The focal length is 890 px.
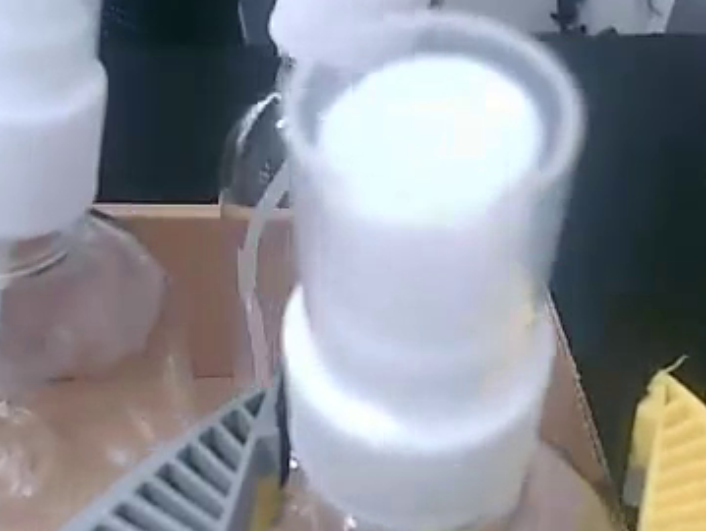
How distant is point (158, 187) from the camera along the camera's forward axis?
31.3 centimetres

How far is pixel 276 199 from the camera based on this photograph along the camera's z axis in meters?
0.16

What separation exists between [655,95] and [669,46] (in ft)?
0.17

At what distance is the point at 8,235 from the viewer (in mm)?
103

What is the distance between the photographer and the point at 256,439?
108 mm

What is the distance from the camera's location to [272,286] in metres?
0.17

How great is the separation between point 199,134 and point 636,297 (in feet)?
0.56

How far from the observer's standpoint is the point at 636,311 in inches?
10.84

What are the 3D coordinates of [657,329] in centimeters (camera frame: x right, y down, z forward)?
(9.3, 1.9, 26.9)

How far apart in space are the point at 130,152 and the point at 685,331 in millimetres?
201

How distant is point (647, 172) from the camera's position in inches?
13.16

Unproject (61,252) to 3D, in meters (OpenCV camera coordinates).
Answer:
(-0.036, -0.002, 0.112)

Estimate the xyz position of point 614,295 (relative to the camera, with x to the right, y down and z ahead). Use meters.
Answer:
(0.083, 0.010, 0.281)

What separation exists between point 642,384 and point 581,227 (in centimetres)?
7.2

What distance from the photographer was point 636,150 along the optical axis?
0.34 meters

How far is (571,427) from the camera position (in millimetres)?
174

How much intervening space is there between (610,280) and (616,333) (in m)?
0.03
